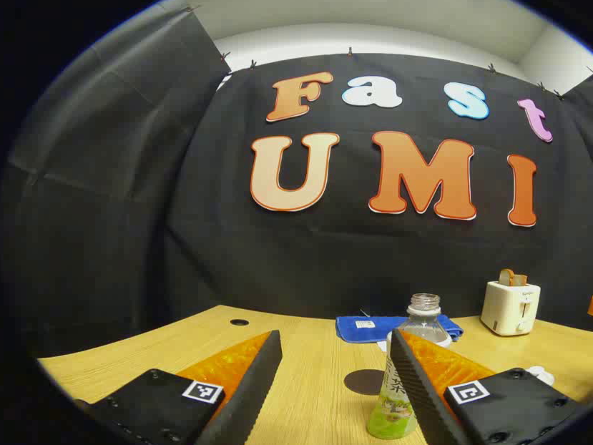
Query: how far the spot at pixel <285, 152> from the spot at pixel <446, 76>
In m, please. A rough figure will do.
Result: 0.78 m
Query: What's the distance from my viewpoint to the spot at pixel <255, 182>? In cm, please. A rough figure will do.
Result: 70 cm
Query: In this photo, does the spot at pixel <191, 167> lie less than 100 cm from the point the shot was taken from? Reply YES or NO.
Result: YES
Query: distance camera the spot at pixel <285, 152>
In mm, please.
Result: 704 mm
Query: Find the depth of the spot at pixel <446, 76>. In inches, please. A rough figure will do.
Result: 24 in
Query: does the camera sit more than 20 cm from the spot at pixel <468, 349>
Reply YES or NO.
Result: YES
